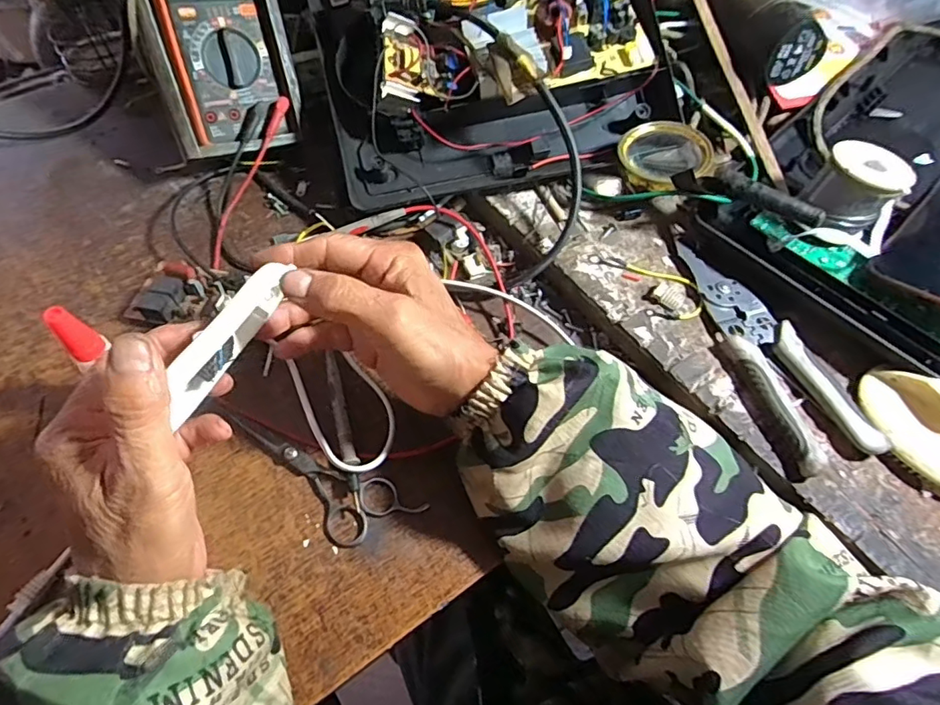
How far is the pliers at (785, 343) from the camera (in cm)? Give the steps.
Edge pixels: (687, 247), (854, 447)
Physical span across the view ≈ 18.3 cm
Span in pixels = √((854 - 687)² + (447 - 247)²) = 261 px
Focal length ≈ 530 px
Distance = focal length · physical span / span in pixels = 530 · 18.3 / 261 = 37.2 cm
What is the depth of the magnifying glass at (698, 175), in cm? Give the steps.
Edge pixels: (619, 159), (822, 211)
Physical span across the view ≈ 15.7 cm
Span in pixels = √((822 - 619)² + (211 - 159)²) = 210 px
Distance = focal length · physical span / span in pixels = 530 · 15.7 / 210 = 39.6 cm
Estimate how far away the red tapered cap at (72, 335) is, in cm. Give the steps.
Edge pixels: (44, 310), (100, 358)
Physical span across the view ≈ 4.1 cm
Span in pixels = √((100 - 44)² + (358 - 310)²) = 74 px
Distance = focal length · physical span / span in pixels = 530 · 4.1 / 74 = 29.4 cm
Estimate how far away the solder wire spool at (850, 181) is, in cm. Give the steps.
Edge pixels: (884, 147), (829, 227)
Physical span across the view ≈ 7.1 cm
Span in pixels = √((884 - 829)² + (227 - 147)²) = 97 px
Distance = focal length · physical span / span in pixels = 530 · 7.1 / 97 = 38.8 cm
